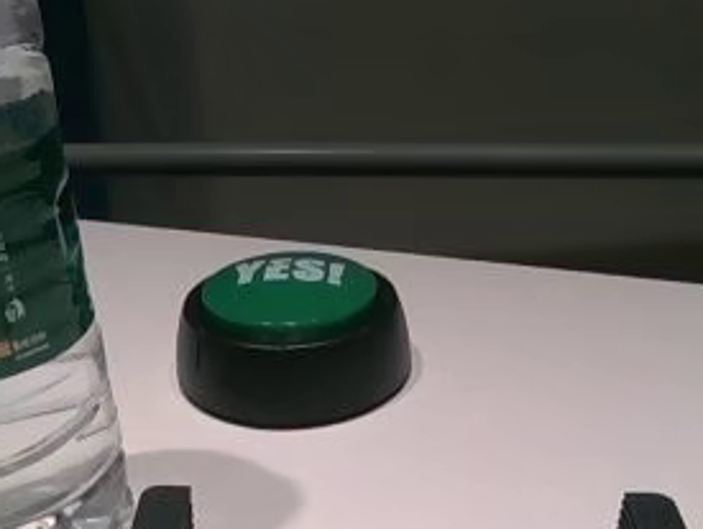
Question: Along the optical axis, what's the offset from the surface at <637, 445> to the surface at <589, 1>, in inches? Format: JSON
Answer: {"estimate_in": 21.0}

Question: What's the range from the camera to the surface at <70, 328>, in inches? Format: JSON
Answer: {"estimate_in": 10.3}

Question: What distance is there between the surface at <589, 1> and the surface at <635, 195>, in inches? Format: JSON
Answer: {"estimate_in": 7.1}

Question: What depth would a depth sensor at the camera report for the surface at <635, 195>, in inches? Format: JSON
Answer: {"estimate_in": 36.9}

Question: What's the distance to the surface at <379, 313> from the camera position, in inches? Format: JSON
Answer: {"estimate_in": 14.3}

Question: Checking: how far is the surface at <108, 14> from my camera right now, in inches? Format: JSON
Answer: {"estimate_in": 38.3}

Question: Tell me how far into the scene the surface at <131, 103> sits, measured from the camera. Give it in inches. Format: JSON
Answer: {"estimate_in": 39.5}

